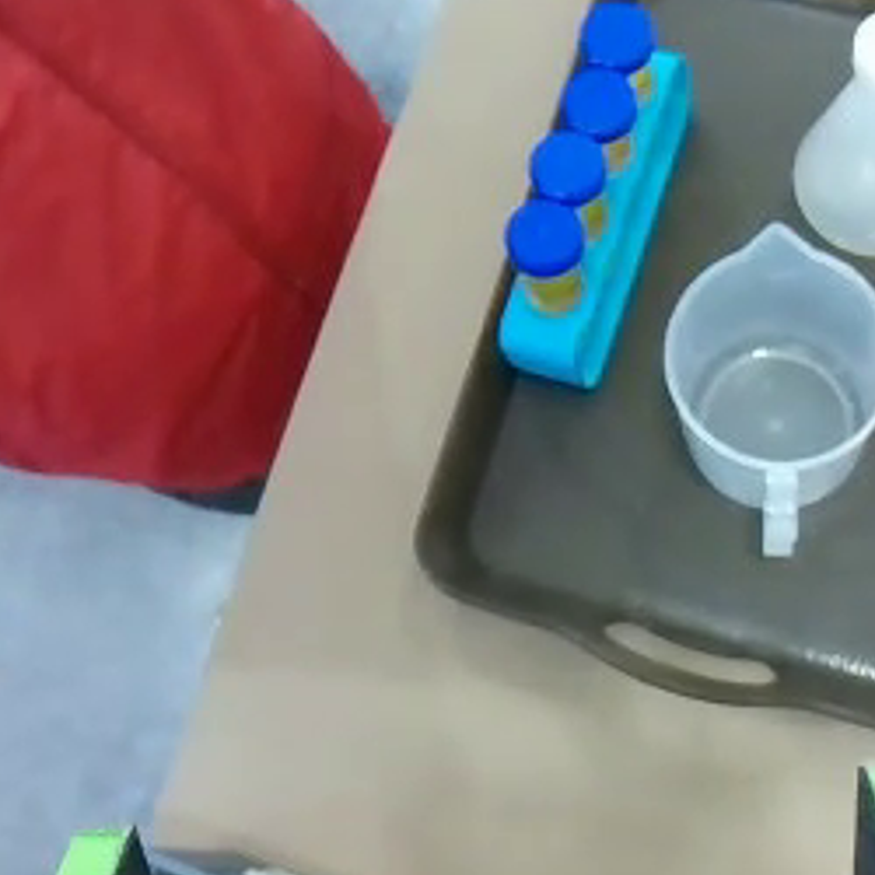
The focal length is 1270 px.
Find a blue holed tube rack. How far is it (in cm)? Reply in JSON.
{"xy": [607, 159], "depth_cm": 54.5}
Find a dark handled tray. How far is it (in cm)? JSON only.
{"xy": [568, 519], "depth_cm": 62.5}
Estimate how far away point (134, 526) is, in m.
1.745
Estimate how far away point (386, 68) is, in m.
1.762
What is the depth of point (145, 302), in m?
0.666
